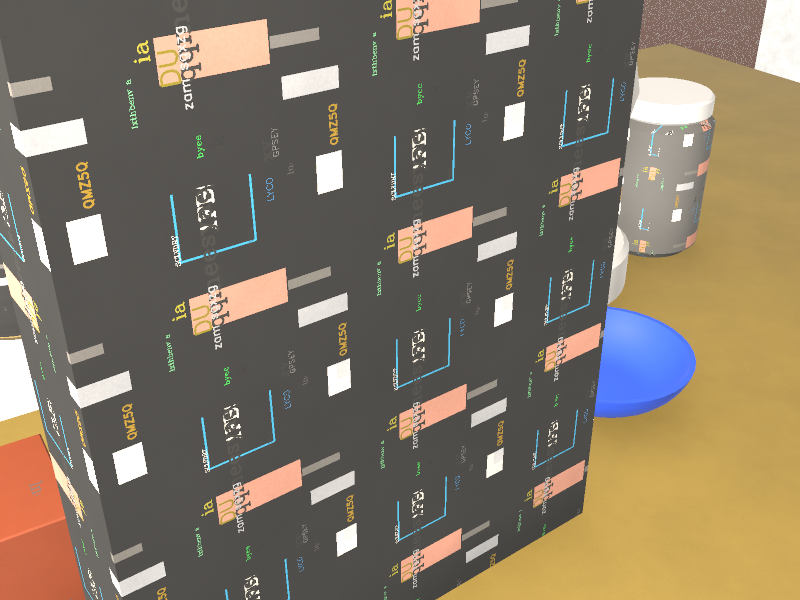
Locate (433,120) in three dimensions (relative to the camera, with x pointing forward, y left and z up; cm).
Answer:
(30.7, -1.1, 5.9)

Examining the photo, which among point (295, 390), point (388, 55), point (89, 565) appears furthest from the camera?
point (89, 565)

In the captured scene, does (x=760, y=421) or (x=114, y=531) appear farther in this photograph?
(x=760, y=421)

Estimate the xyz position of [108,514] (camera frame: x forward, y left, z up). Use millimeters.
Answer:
(292, 90, -67)

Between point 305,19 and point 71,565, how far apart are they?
262mm

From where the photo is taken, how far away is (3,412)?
0.544 meters

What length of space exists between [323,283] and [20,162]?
10.3cm

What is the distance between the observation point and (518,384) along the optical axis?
0.394m

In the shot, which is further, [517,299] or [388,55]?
[517,299]

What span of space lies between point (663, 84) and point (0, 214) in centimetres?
53.0

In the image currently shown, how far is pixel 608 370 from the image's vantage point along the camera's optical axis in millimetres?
572

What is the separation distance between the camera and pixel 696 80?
1.091 m

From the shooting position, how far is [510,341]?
37.9cm

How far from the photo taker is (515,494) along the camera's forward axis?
0.426m

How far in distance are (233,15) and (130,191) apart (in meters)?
0.054

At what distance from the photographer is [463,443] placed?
0.387 meters

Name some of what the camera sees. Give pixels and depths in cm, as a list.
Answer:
- jar (666, 166): 66.6 cm

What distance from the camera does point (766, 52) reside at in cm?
338.3
